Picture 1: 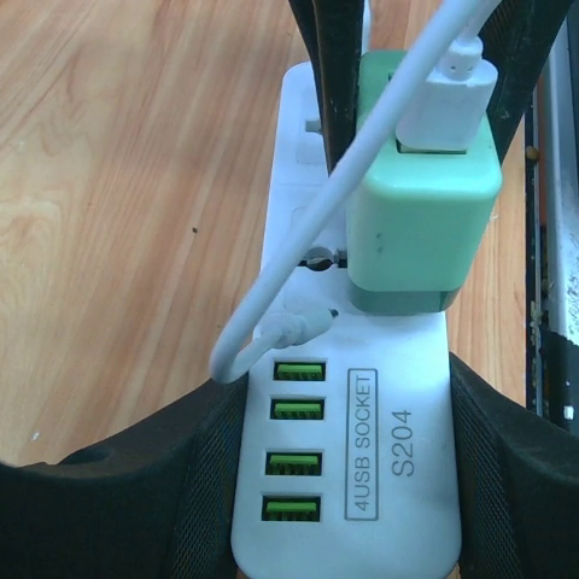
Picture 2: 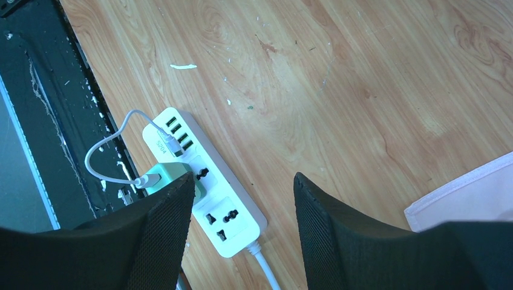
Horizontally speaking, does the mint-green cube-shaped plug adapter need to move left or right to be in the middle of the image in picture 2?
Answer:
right
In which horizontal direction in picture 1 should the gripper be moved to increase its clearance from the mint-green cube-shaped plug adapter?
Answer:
left
